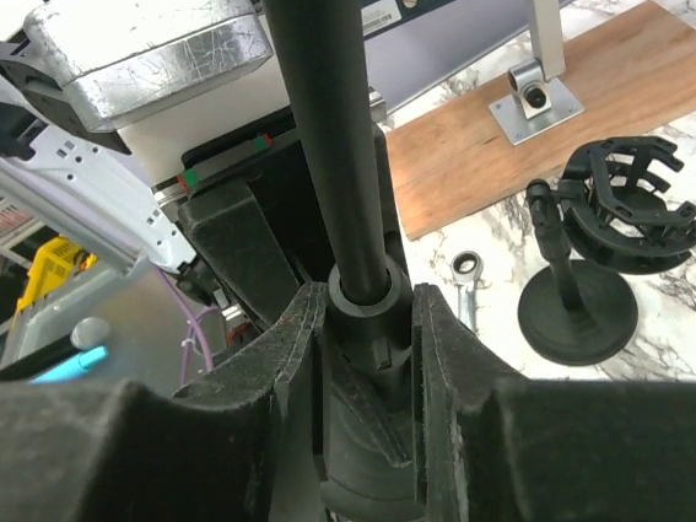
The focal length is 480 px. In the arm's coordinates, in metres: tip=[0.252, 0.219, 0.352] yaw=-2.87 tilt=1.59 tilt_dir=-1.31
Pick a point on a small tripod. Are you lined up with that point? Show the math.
Small tripod: pixel (577, 306)
Going straight down, the gripper lands at: (561, 506)
Offset right in the image: about 0.055 m
Offset up in the image: about 0.158 m
Image right, in the arm's axes = (cos(yaw), sin(yaw)) = (cos(-2.87), sin(-2.87)) = (-0.963, -0.268)
Image up, in the arm's axes = (-sin(yaw), cos(yaw)) = (0.268, -0.963)
Move = offset right * image right + offset up * image up = 0.055 * (-0.963, -0.268) + 0.158 * (0.268, -0.963) = (-0.011, -0.167) m
Goal = tip + move = (0.252, 0.219) + (-0.011, -0.167) = (0.241, 0.052) m
Distance to move = sqrt((-0.011)^2 + (-0.167)^2) = 0.167 m
Lined up (within 0.02 m)? 0.167 >= 0.02, so no
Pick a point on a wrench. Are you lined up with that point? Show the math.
Wrench: pixel (468, 264)
Going straight down, the gripper lands at: (561, 506)
Offset right in the image: about -0.048 m
Offset up in the image: about 0.254 m
Image right, in the arm's axes = (cos(yaw), sin(yaw)) = (cos(-2.87), sin(-2.87)) = (-0.963, -0.268)
Image up, in the arm's axes = (-sin(yaw), cos(yaw)) = (0.268, -0.963)
Move = offset right * image right + offset up * image up = -0.048 * (-0.963, -0.268) + 0.254 * (0.268, -0.963) = (0.114, -0.232) m
Goal = tip + move = (0.252, 0.219) + (0.114, -0.232) = (0.366, -0.013) m
Distance to move = sqrt(0.114^2 + (-0.232)^2) = 0.258 m
Lined up (within 0.02 m)? 0.258 >= 0.02, so no
